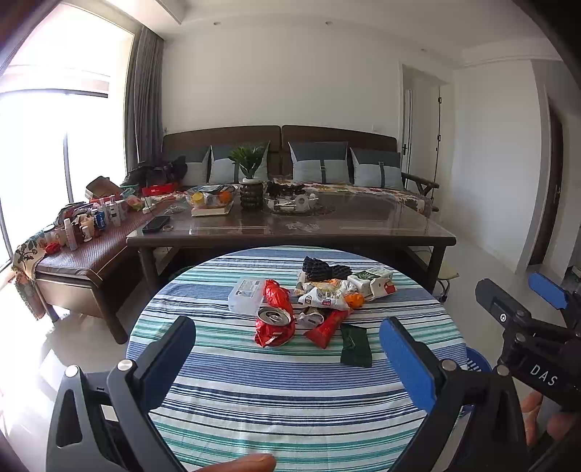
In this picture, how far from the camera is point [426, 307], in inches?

17 inches.

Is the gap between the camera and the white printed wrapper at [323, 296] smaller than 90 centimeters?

yes

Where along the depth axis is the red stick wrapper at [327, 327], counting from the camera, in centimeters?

About 35 centimeters from the camera.

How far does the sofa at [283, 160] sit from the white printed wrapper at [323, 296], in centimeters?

It's about 196 centimeters.

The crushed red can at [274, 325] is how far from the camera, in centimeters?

Depth: 32 centimeters.

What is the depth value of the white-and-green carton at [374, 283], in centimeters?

The camera is 44 centimeters from the white-and-green carton at [374, 283].

